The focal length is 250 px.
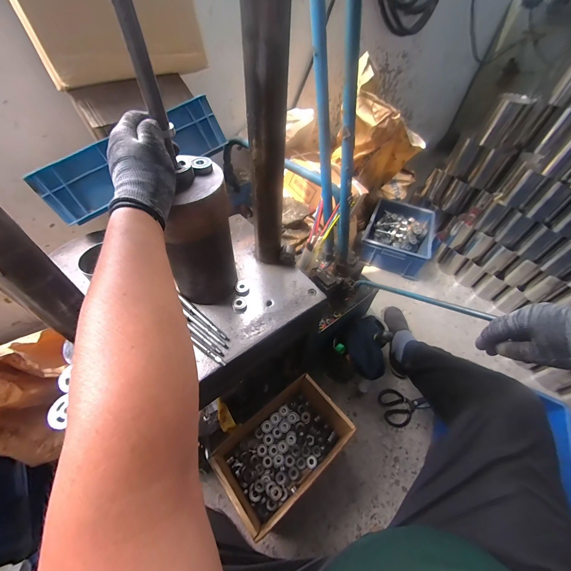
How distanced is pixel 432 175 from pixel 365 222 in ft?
1.33

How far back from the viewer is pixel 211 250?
47.4cm

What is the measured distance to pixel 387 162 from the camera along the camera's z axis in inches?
43.39

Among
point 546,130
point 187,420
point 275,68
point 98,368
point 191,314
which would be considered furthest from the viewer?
point 546,130

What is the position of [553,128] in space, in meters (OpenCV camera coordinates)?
(1.080, -0.633, 1.023)

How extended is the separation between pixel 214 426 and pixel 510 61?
2.63 meters

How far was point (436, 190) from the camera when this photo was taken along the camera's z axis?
1.33m

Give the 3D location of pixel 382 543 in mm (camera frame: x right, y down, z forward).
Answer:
(137, 365, 359)

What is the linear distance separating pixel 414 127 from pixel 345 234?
1.84 meters

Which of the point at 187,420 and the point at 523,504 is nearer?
the point at 187,420

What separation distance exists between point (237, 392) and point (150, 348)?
627mm

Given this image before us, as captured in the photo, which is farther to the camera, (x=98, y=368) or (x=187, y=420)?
(x=187, y=420)

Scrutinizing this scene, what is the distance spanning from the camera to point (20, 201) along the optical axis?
75.9 cm

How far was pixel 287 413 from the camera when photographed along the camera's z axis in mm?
787

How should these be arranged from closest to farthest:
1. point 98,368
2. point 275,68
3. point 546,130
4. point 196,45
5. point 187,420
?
1. point 98,368
2. point 187,420
3. point 275,68
4. point 196,45
5. point 546,130

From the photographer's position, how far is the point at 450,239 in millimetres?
1210

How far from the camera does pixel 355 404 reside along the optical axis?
0.85 metres

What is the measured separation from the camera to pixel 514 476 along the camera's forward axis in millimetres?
389

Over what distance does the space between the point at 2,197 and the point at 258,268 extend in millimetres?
804

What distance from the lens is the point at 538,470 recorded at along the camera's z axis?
383 mm

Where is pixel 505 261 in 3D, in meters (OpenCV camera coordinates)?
(0.908, -0.098, 1.046)

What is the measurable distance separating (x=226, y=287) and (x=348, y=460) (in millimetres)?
634
